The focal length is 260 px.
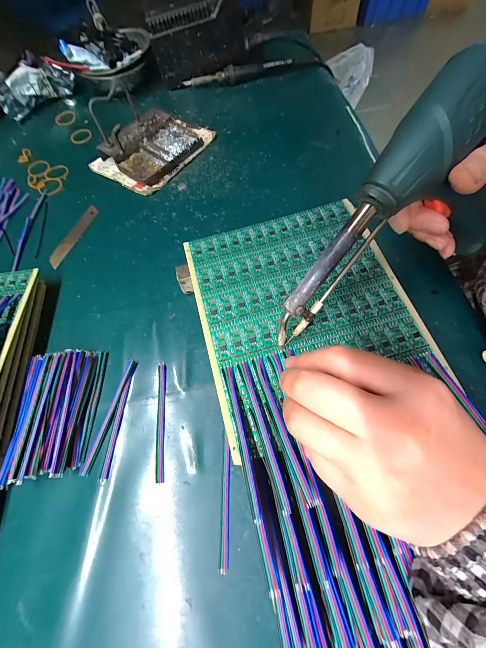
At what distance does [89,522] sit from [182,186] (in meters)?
0.37

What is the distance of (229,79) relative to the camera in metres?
0.43

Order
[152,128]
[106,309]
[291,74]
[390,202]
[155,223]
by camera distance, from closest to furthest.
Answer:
[390,202] < [106,309] < [155,223] < [152,128] < [291,74]

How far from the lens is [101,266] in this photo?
0.983 ft

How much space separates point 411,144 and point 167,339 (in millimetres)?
233

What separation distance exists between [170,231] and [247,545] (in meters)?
0.31

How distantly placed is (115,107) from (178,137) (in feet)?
0.62

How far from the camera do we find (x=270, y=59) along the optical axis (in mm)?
435

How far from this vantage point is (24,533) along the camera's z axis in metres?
0.20

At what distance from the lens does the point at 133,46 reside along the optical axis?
42.1 centimetres

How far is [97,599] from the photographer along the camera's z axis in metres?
0.18

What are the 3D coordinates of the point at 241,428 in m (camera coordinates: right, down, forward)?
(-0.001, 0.072, 0.178)

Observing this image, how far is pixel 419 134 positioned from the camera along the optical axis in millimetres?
146

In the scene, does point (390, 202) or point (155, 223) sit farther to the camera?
point (155, 223)

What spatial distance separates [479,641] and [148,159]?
0.49 meters

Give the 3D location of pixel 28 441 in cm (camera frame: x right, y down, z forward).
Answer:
(-16.5, 9.1, 20.0)

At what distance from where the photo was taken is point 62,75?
438 millimetres

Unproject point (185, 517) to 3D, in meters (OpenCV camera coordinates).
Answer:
(-0.042, 0.143, 0.192)

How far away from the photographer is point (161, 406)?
228 mm

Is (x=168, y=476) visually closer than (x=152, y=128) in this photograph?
Yes

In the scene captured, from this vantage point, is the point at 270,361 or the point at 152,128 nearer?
the point at 270,361

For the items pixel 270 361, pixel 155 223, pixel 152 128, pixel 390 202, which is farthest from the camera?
pixel 152 128

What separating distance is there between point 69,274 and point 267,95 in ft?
1.41
